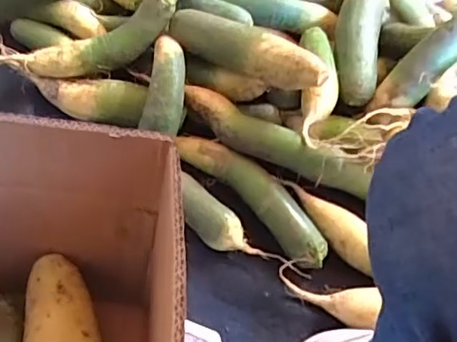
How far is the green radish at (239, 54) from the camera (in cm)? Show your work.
Edge pixels: (172, 20), (325, 80)
Real span ≈ 22.1 cm
Span in the image = √((325 - 172)² + (80 - 20)²) = 164 px
Focal length ≈ 550 px
Distance from the camera = focal length × real span / span in the image = 550 × 22.1 / 164 = 74.1 cm
